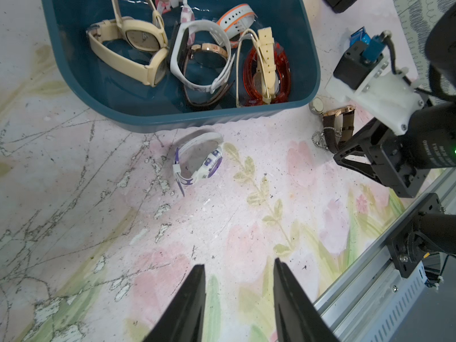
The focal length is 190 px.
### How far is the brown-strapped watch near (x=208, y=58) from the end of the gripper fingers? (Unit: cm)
My estimate: 22.0cm.

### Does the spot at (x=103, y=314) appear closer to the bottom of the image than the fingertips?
Yes.

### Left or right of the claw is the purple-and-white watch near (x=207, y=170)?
Hmm, left.

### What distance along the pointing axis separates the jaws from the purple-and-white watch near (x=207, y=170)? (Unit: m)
Approx. 0.109m.

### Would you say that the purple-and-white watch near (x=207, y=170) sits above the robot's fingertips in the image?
Yes.

